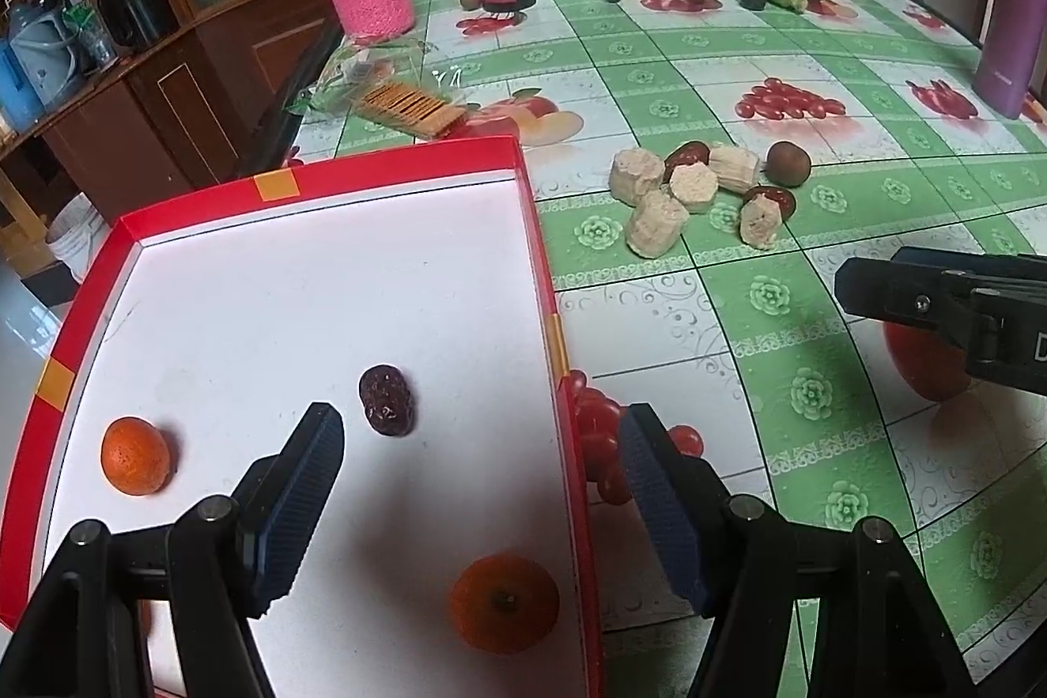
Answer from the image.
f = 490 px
Q1. The length of the wrinkled dark date at [382, 387] is what? Use centimetres. Return JSON.
A1. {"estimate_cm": 2.6}

Q2. Check whether the width of the wrinkled dark date at [382, 387] is under 2.9 centimeters. Return JSON.
A2. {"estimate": true}

Q3. Find the distance between the wrinkled dark date at [382, 387] and the camera. Use centimetres. Return JSON.
A3. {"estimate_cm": 16.7}

